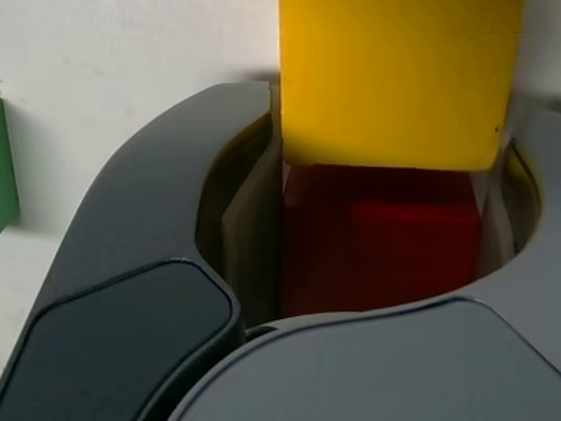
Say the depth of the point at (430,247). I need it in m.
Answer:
0.116 m.
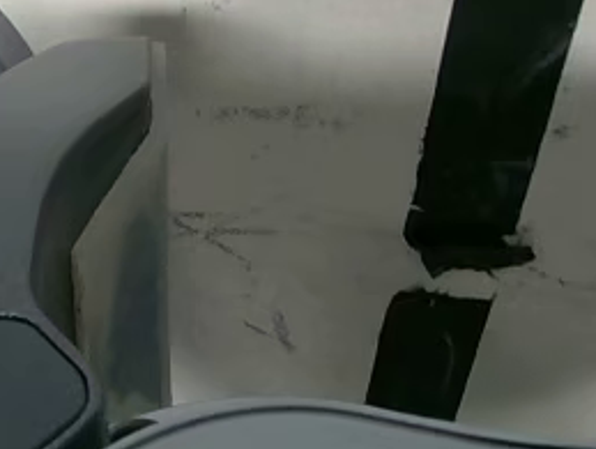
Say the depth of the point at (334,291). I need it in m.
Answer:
0.182 m.
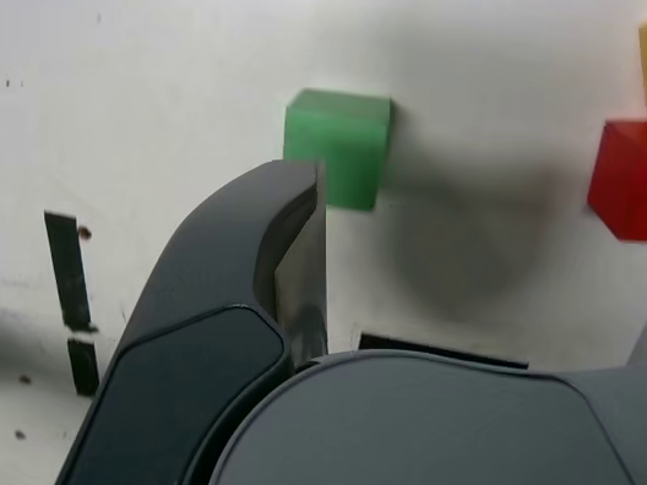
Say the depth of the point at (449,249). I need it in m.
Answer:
0.244 m.
